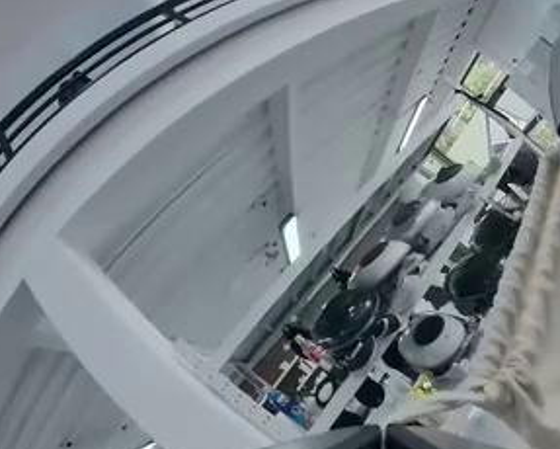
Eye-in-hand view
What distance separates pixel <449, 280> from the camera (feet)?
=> 4.5 ft
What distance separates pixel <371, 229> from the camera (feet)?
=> 5.8 ft
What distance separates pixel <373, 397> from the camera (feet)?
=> 4.4 ft
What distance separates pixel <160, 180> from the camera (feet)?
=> 4.8 ft
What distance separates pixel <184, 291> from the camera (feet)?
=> 8.9 ft
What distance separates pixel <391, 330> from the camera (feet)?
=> 3.0 ft
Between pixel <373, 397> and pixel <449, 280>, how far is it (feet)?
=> 2.5 ft
